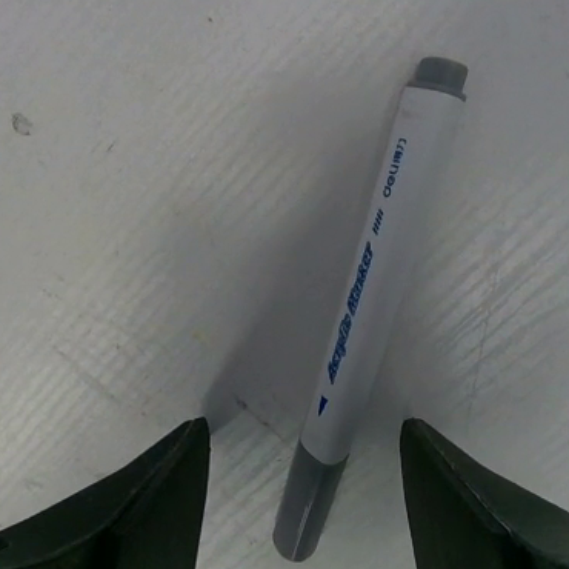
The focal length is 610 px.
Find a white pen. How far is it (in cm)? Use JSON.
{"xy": [428, 116], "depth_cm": 12.4}
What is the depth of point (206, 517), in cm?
16.2
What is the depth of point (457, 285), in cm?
14.2
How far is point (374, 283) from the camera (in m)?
0.136
